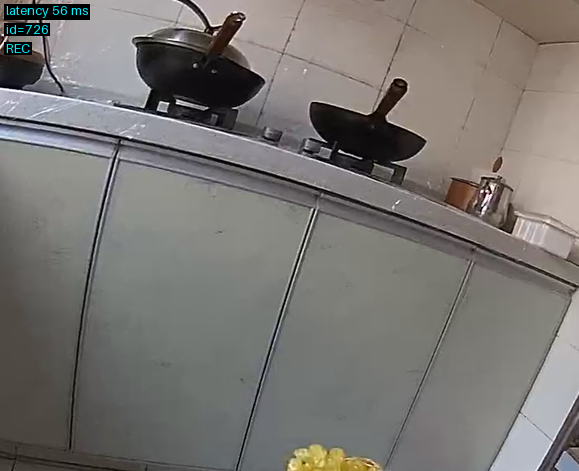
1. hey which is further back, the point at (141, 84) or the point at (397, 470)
Probably the point at (141, 84).
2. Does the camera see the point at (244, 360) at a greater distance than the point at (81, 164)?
yes
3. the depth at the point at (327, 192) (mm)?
It's about 964 mm away.
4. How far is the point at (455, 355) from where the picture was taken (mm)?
Around 1124 mm.
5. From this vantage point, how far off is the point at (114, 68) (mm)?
Looks like 1330 mm.
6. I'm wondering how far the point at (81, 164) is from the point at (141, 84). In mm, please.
They're about 623 mm apart.
